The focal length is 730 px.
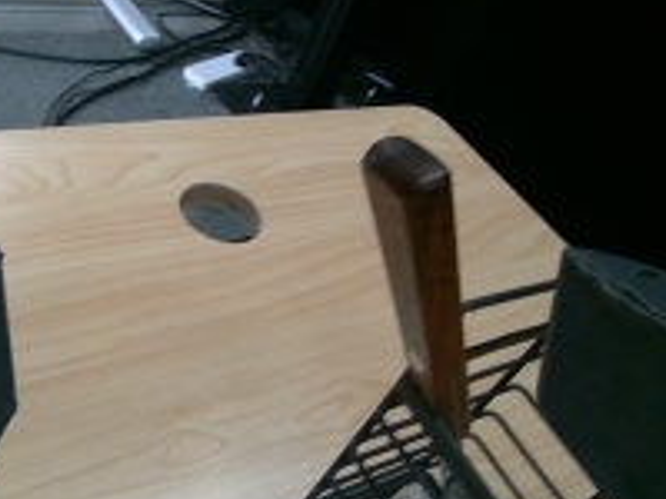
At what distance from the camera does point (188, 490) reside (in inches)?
11.08

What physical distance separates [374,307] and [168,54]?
1.561m

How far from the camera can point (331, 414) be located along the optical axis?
34.0 centimetres

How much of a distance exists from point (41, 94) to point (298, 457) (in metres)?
1.405

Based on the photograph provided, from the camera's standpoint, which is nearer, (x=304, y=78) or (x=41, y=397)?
(x=41, y=397)

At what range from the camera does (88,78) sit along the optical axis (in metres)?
1.610

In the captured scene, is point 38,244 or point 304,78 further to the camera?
point 304,78

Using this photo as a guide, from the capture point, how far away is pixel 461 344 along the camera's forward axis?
16.3cm

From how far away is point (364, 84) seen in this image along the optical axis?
6.059 ft

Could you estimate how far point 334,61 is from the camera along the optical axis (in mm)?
1718

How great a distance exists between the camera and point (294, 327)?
1.225 ft

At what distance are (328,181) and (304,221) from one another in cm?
5.0

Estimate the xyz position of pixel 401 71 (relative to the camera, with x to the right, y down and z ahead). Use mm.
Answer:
(144, -394, 1677)

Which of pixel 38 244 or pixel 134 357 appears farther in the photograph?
pixel 38 244

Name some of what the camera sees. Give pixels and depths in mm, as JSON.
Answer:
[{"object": "brown wooden handle", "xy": [417, 281], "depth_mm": 144}]

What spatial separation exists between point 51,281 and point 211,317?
0.261 ft

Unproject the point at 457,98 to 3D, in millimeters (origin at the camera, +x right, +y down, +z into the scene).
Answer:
(251, -311, 1571)

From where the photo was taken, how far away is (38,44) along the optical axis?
162.8 centimetres
